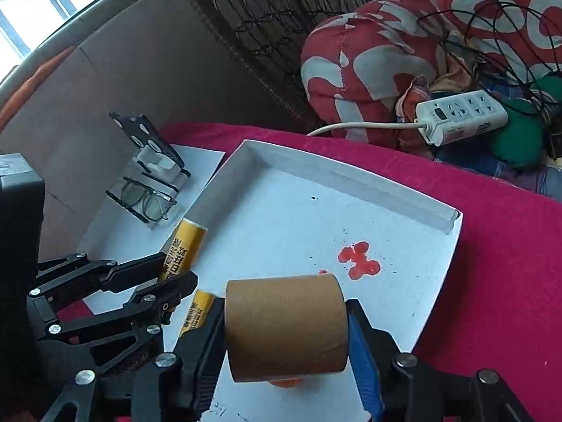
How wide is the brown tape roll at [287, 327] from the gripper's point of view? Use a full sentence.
The width of the brown tape roll at [287, 327] is 46 mm.
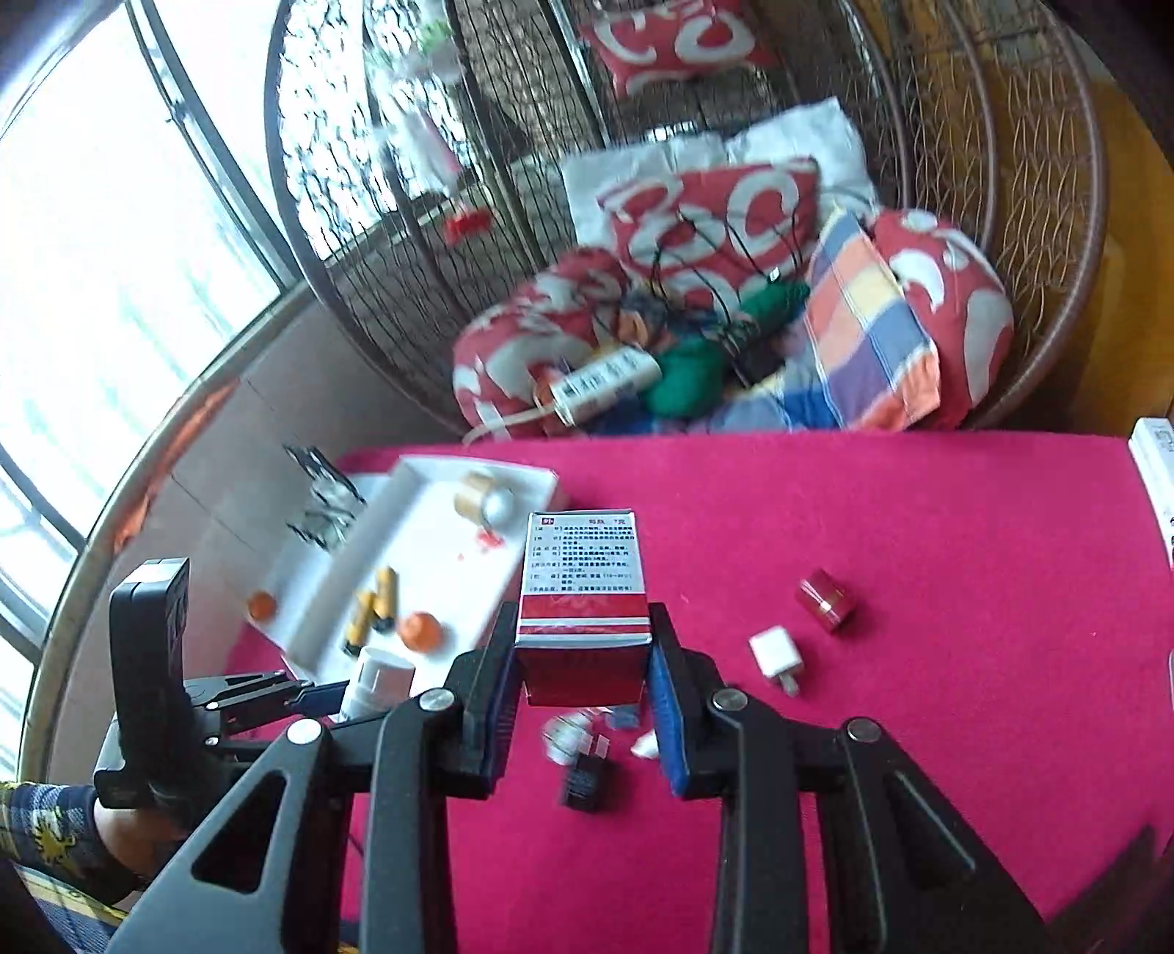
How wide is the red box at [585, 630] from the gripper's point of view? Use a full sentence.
The width of the red box at [585, 630] is 30 mm.
